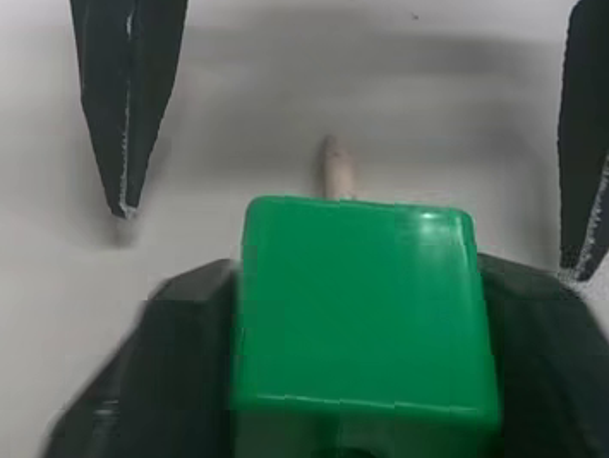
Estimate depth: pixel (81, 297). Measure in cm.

10.6 cm.

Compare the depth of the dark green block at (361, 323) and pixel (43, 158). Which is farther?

Pixel (43, 158).

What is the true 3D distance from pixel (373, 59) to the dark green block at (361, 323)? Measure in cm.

9.2 cm.

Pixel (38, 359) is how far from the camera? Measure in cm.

9.9 cm.

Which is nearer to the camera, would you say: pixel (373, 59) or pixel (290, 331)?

Pixel (290, 331).

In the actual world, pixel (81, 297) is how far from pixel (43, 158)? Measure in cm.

3.3 cm.

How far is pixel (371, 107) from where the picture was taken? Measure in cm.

14.2 cm.

